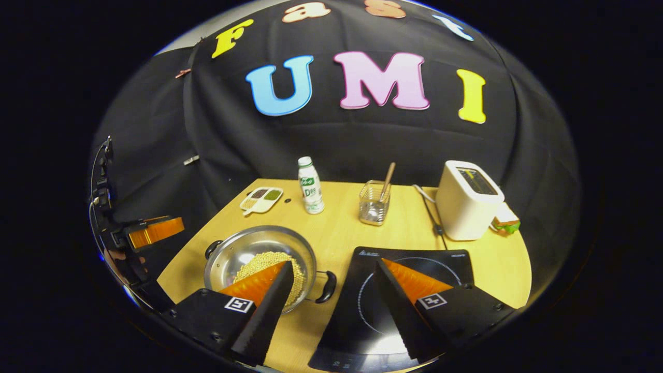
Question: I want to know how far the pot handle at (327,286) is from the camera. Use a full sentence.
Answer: The pot handle at (327,286) has a depth from the camera of 11.7 in.

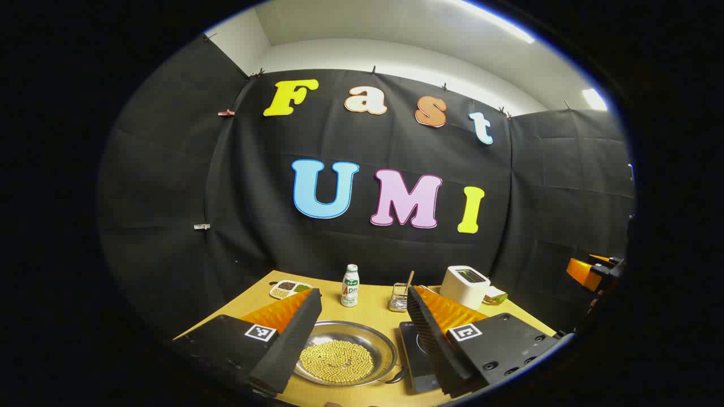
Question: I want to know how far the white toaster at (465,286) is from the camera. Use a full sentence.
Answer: The white toaster at (465,286) has a depth from the camera of 20.0 in.

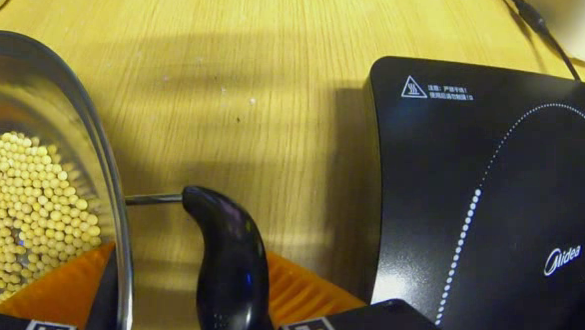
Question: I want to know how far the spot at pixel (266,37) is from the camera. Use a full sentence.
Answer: The spot at pixel (266,37) has a depth from the camera of 8.6 in.

